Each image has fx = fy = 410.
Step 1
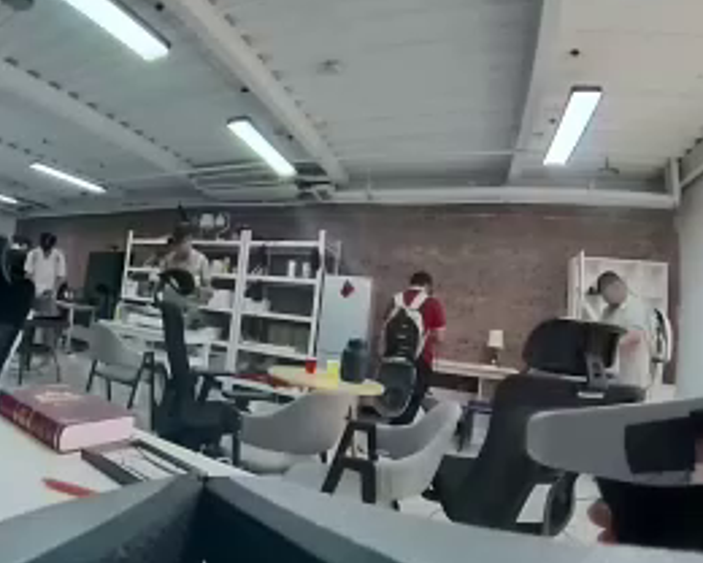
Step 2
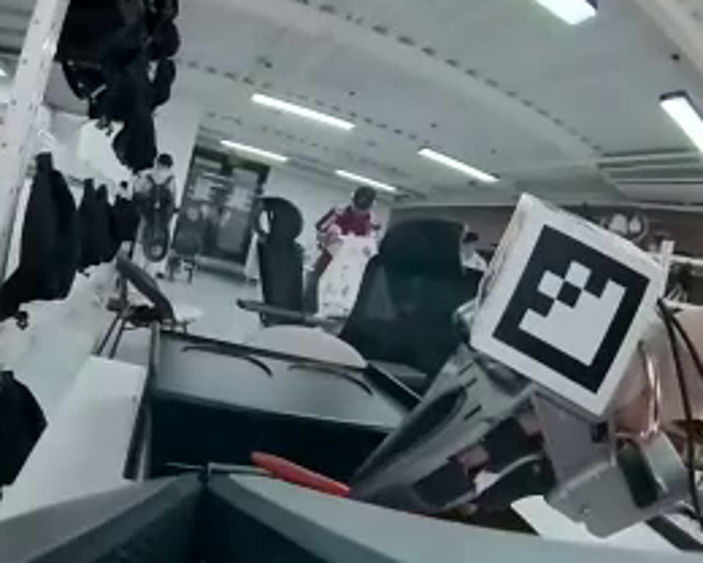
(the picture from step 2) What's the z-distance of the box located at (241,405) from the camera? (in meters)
0.27 metres

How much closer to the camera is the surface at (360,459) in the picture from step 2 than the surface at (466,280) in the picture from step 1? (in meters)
4.31 metres

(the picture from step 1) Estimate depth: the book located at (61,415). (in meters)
0.48 metres

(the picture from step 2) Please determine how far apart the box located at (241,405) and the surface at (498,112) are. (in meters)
4.22 metres

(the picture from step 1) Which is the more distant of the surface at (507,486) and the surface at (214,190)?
the surface at (214,190)

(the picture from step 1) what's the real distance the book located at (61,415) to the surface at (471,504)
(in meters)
1.39 metres

